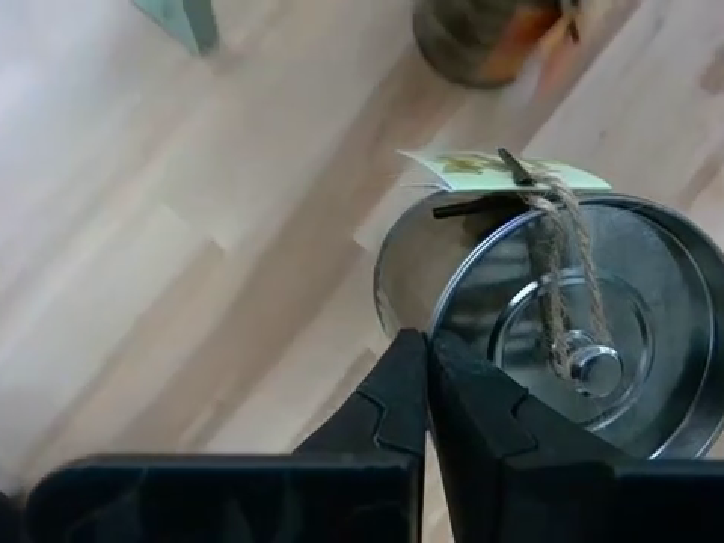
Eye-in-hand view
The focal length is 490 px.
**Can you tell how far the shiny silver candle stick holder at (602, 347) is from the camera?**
4.5 inches

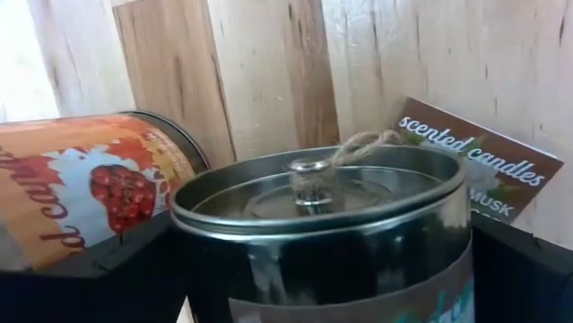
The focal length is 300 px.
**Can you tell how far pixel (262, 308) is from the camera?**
2.6 inches

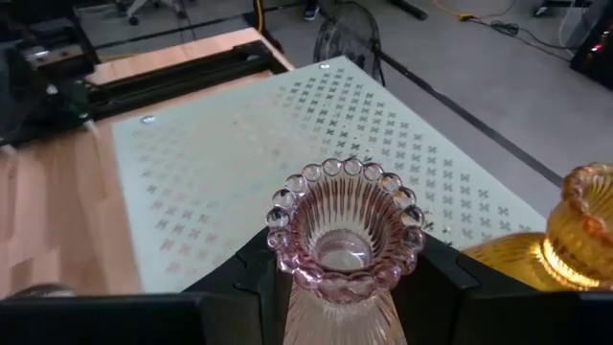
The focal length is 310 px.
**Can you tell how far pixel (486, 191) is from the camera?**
8.1 inches

